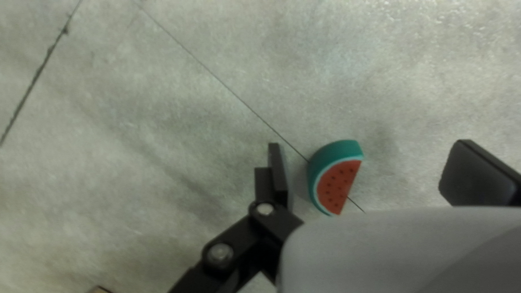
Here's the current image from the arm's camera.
Input: For a two-finger grasp, how wide is the toy watermelon slice?
Output: About 3.0 cm
Input: What is the length of the toy watermelon slice at its widest or tallest, whichever is longer?
Output: About 4.8 cm
